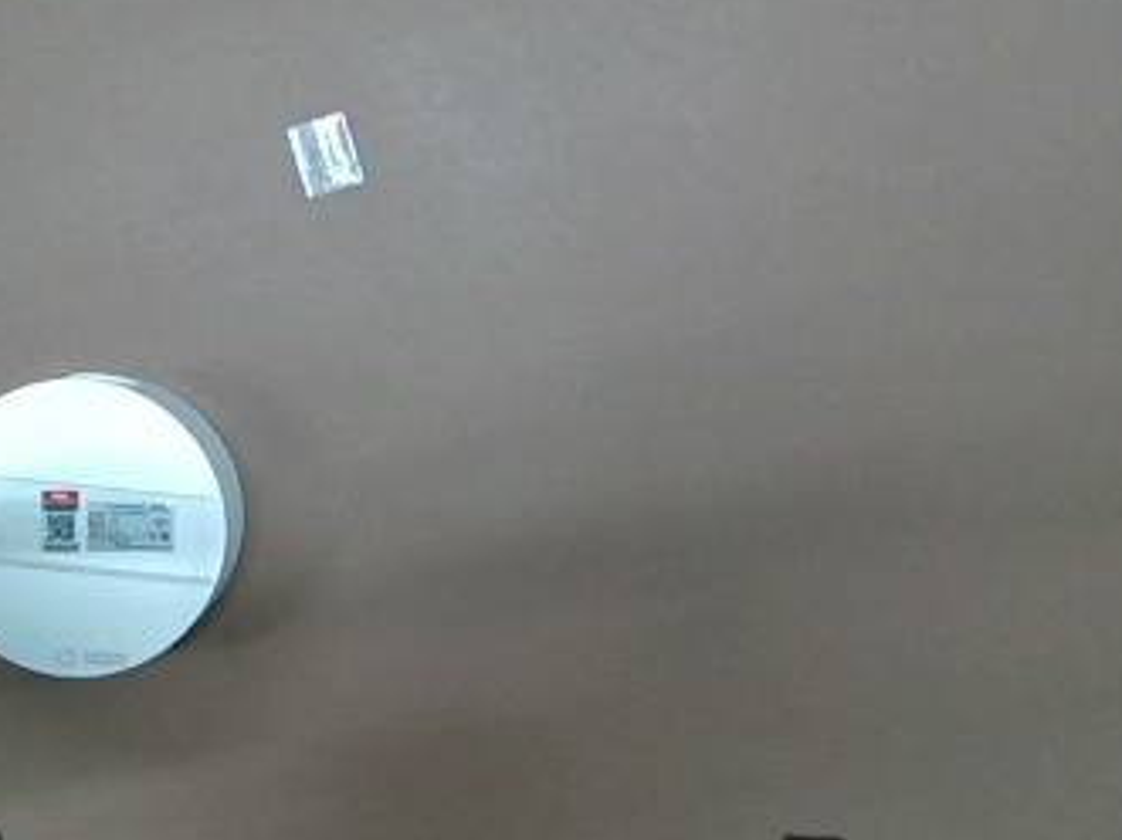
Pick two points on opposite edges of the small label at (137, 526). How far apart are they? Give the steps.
Physical span ≈ 3.4 cm
Edges: (86, 526), (174, 526)
Apparent span = 174 - 86 = 88 px
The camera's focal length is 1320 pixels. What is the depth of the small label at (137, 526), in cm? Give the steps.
Depth = focal length · physical span / apparent span = 1320 · 3.4 / 88 = 51.0 cm
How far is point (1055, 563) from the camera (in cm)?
54.3
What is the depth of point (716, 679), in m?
0.547
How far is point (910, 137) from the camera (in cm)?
53.4
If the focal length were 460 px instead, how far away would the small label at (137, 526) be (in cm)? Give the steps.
Depth = focal length · physical span / apparent span = 460 · 3.4 / 88 = 17.8 cm
